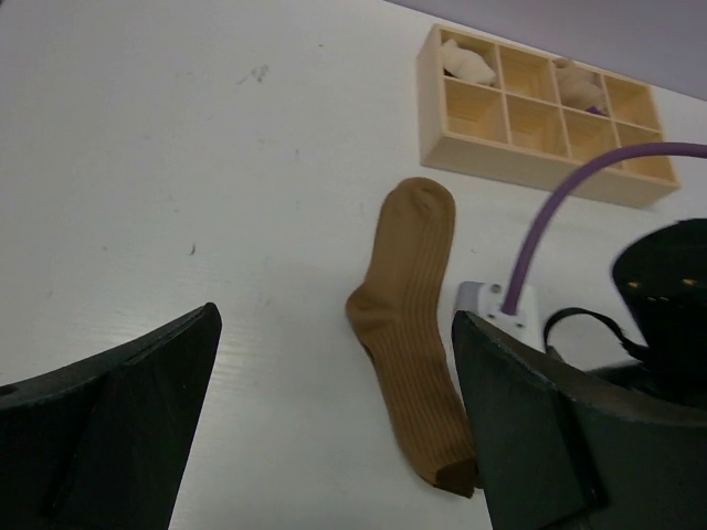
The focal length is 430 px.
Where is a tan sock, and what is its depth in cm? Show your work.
Location: (391, 311)
Edge pixels: (394, 188), (418, 473)
Size in the image = sqrt((418 - 394)^2 + (473 - 188)^2) = 286 px
True size ≈ 26.6 cm
Distance from the camera = focal length * true size / size in the image = 430 * 26.6 / 286 = 40.0 cm
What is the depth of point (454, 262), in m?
0.441
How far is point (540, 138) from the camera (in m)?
0.513
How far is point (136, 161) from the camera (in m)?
0.390
